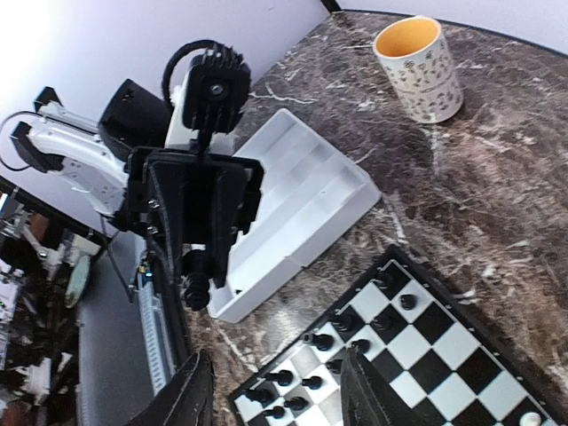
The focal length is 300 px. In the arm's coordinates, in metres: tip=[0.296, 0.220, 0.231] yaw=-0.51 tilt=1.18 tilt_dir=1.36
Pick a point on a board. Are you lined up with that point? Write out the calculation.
Board: at (458, 377)
Going straight down, the gripper lands at: (411, 380)
Offset right in the image ≈ 0.043 m
Offset up in the image ≈ -0.007 m
Image right, in the arm's axes = (cos(yaw), sin(yaw)) = (cos(-0.51), sin(-0.51)) = (0.873, -0.488)
Image up, in the arm's axes = (-sin(yaw), cos(yaw)) = (0.488, 0.873)
Move = offset right × image right + offset up × image up = 0.043 × (0.873, -0.488) + (-0.007) × (0.488, 0.873) = (0.034, -0.027) m
Goal = tip + move = (0.296, 0.220) + (0.034, -0.027) = (0.330, 0.193) m
Length of the move = √(0.034² + (-0.027)²) = 0.043 m
Lined up (within 0.02 m)? 0.043 ≥ 0.02, so no
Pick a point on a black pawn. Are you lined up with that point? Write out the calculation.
Black pawn: at (296, 404)
Going straight down, the gripper lands at: (411, 380)
Offset right in the image ≈ -0.120 m
Offset up in the image ≈ -0.010 m
Image right, in the arm's axes = (cos(yaw), sin(yaw)) = (cos(-0.51), sin(-0.51)) = (0.873, -0.488)
Image up, in the arm's axes = (-sin(yaw), cos(yaw)) = (0.488, 0.873)
Move = offset right × image right + offset up × image up = -0.120 × (0.873, -0.488) + (-0.010) × (0.488, 0.873) = (-0.110, 0.050) m
Goal = tip + move = (0.296, 0.220) + (-0.110, 0.050) = (0.186, 0.270) m
Length of the move = √((-0.110)² + 0.050²) = 0.121 m
Lined up (within 0.02 m)? 0.121 ≥ 0.02, so no
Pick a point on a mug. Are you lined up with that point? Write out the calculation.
Mug: at (413, 57)
Going straight down, the gripper lands at: (411, 380)
Offset right in the image ≈ 0.110 m
Offset up in the image ≈ 0.284 m
Image right, in the arm's axes = (cos(yaw), sin(yaw)) = (cos(-0.51), sin(-0.51)) = (0.873, -0.488)
Image up, in the arm's axes = (-sin(yaw), cos(yaw)) = (0.488, 0.873)
Move = offset right × image right + offset up × image up = 0.110 × (0.873, -0.488) + 0.284 × (0.488, 0.873) = (0.235, 0.194) m
Goal = tip + move = (0.296, 0.220) + (0.235, 0.194) = (0.531, 0.414) m
Length of the move = √(0.235² + 0.194²) = 0.305 m
Lined up (within 0.02 m)? 0.305 ≥ 0.02, so no
